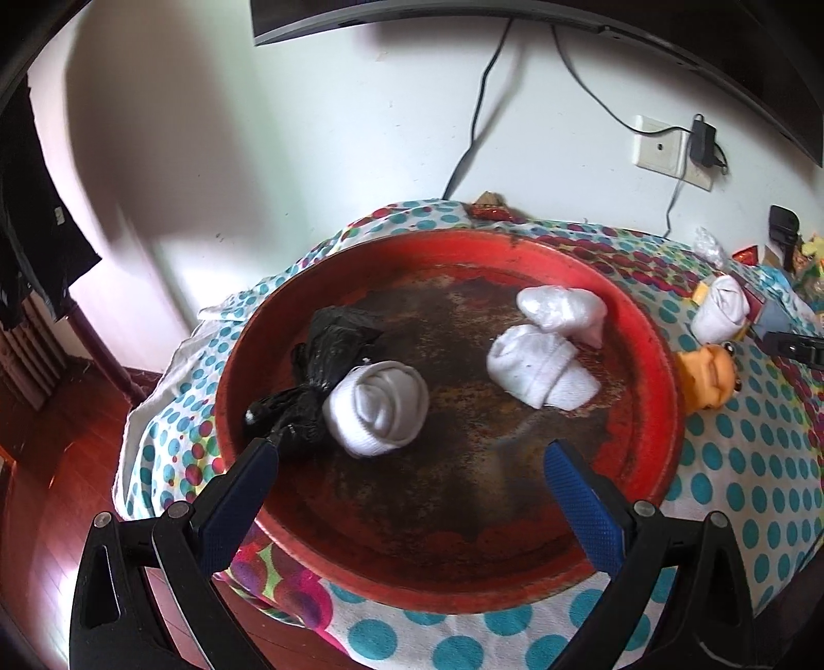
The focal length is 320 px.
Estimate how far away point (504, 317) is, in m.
0.267
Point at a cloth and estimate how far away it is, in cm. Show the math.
Location: (376, 410)
Edge pixels: (366, 365), (388, 452)
Size in the image = √((388 - 366)² + (452 - 365)²) = 90 px
Actual size ≈ 4.7 cm
Depth = focal length × actual size / size in the image = 320 × 4.7 / 90 = 16.7 cm
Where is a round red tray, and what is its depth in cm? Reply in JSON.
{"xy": [453, 522], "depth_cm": 15.1}
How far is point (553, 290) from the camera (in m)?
0.225
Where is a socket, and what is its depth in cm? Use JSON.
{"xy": [648, 147], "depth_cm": 29.3}
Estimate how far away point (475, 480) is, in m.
0.167
